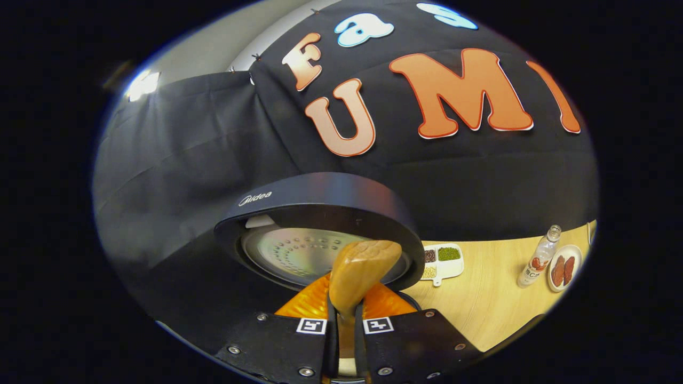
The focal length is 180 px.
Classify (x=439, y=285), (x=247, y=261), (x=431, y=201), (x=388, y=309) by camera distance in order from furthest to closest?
(x=431, y=201) → (x=439, y=285) → (x=247, y=261) → (x=388, y=309)

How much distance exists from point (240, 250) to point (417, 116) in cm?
53.3

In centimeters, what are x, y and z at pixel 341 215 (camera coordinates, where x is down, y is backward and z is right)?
(1.3, -9.4, -0.1)

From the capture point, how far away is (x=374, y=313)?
7.7 cm

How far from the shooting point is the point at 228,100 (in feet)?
1.962

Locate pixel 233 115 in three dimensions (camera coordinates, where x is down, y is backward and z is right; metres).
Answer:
(-0.445, -0.625, -0.542)

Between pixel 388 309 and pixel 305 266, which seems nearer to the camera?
pixel 388 309

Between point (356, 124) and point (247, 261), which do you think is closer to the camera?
point (247, 261)

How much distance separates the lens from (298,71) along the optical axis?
1.770ft

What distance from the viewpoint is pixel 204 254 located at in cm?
56.1

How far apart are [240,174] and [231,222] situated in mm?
707

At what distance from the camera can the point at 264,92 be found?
664 mm

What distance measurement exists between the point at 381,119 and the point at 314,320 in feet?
1.843

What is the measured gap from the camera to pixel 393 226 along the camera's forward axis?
98 mm

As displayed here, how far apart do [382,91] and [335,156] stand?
34.2 centimetres

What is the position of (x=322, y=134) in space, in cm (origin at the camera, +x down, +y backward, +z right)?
(-28.3, -65.7, -8.6)

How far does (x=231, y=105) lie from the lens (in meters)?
0.613

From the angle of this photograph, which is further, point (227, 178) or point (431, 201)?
point (227, 178)

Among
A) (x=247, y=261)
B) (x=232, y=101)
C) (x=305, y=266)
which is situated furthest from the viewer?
(x=232, y=101)

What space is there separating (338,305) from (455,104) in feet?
1.734

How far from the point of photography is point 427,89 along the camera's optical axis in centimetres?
34.5

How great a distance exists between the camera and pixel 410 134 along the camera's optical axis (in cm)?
45.8

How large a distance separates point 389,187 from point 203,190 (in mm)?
807
